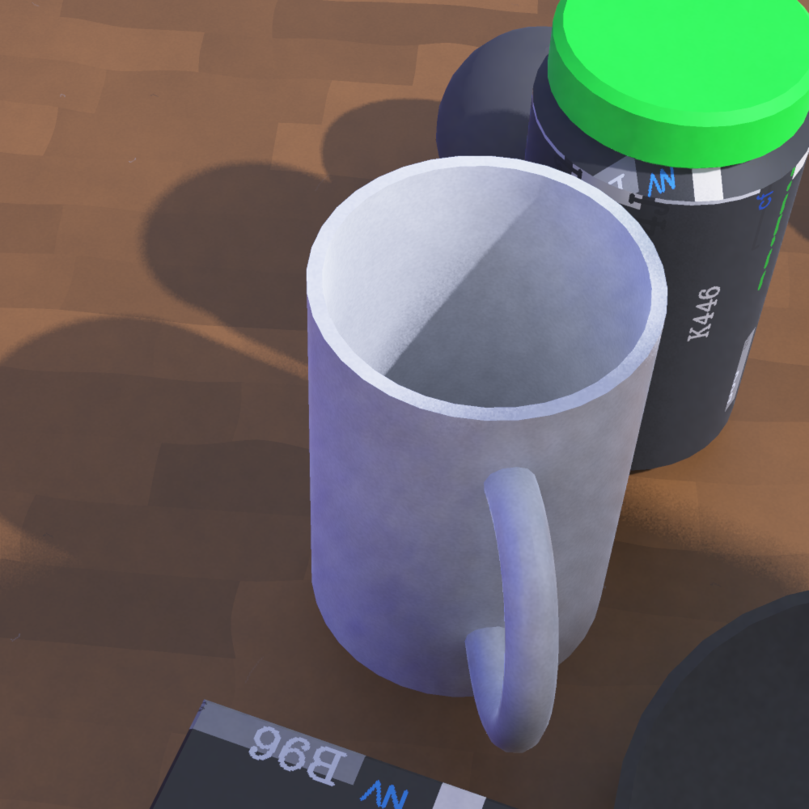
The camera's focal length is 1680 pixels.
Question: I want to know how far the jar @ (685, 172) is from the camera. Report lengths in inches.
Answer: 13

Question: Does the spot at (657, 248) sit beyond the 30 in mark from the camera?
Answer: No

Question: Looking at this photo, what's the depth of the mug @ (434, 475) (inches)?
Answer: 12

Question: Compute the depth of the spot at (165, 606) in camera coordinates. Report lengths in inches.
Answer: 15

